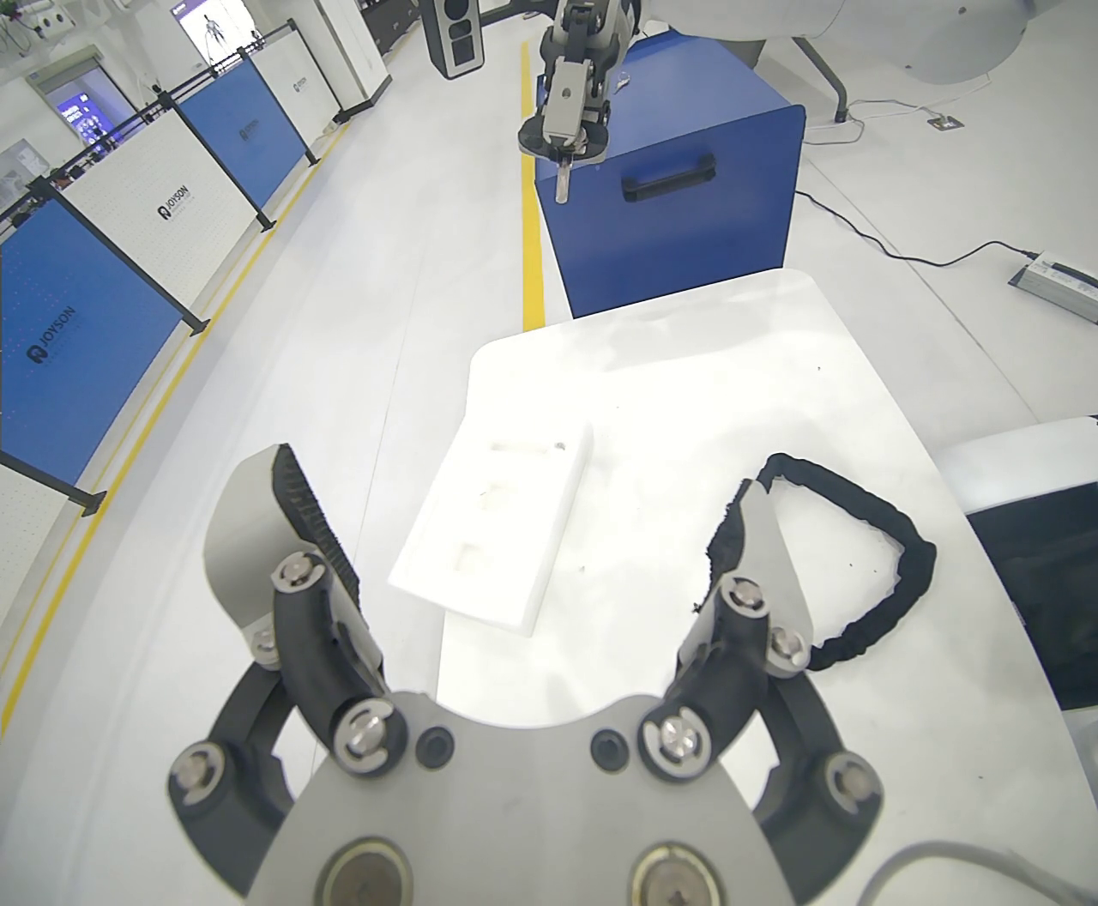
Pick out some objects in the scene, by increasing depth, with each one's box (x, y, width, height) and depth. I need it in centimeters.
- black fabric loop: [757, 453, 180, 218], 37.6 cm
- white foam block: [389, 416, 203, 220], 54.1 cm
- blue box: [536, 32, 269, 285], 63.9 cm
- white partition panel: [63, 111, 192, 194], 265.8 cm
- blue partition panel: [180, 58, 125, 149], 338.0 cm
- white partition panel: [252, 31, 87, 113], 397.4 cm

